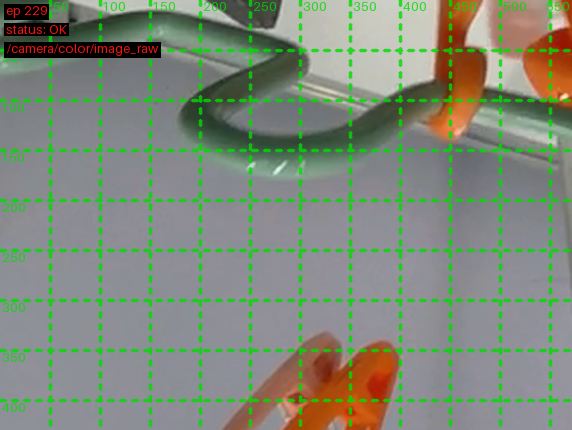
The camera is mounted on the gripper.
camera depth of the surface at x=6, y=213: 59.1 cm
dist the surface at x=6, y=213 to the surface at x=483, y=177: 37.4 cm
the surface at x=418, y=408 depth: 57.7 cm
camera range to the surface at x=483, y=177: 68.0 cm
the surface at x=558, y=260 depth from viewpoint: 65.5 cm
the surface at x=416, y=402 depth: 57.9 cm
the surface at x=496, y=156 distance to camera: 69.1 cm
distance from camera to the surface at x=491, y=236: 65.5 cm
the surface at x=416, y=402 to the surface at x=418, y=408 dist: 0.4 cm
